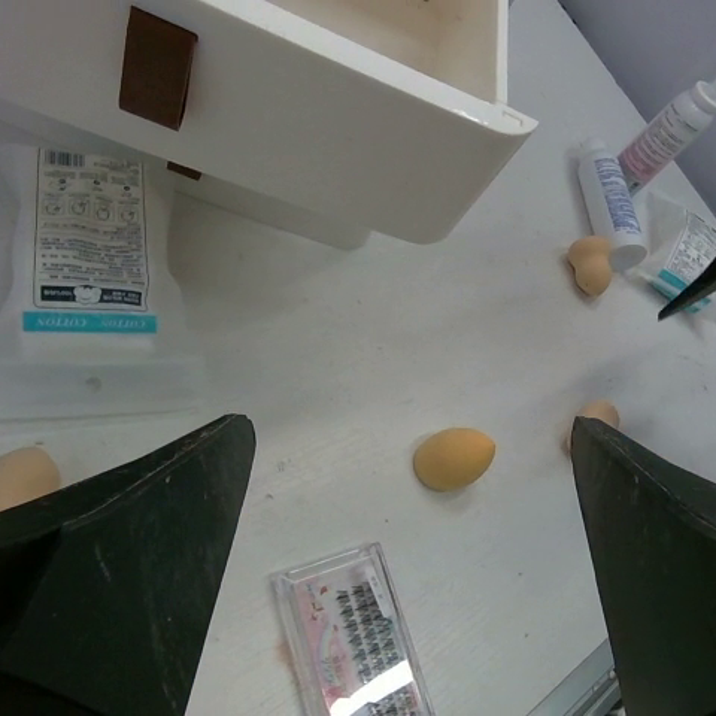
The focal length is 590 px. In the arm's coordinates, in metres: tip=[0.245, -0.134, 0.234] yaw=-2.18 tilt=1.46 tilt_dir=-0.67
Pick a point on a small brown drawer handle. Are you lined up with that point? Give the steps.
Small brown drawer handle: pixel (158, 52)
Spot straight below the gripper: (242, 586)
Error right in the image ≈ -0.088 m
Error up in the image ≈ 0.120 m
Image right, in the arm's axes = (cos(yaw), sin(yaw)) = (cos(-2.18), sin(-2.18)) = (-0.572, -0.820)
Image up, in the arm's axes = (-sin(yaw), cos(yaw)) = (0.820, -0.572)
Move = error right * image right + error up * image up = -0.088 * (-0.572, -0.820) + 0.120 * (0.820, -0.572) = (0.149, 0.004) m
New position = tip + move = (0.245, -0.134) + (0.149, 0.004) = (0.394, -0.130) m
Distance to move = sqrt(0.149^2 + 0.004^2) = 0.149 m
Lined up (within 0.02 m)? 0.149 >= 0.02, so no
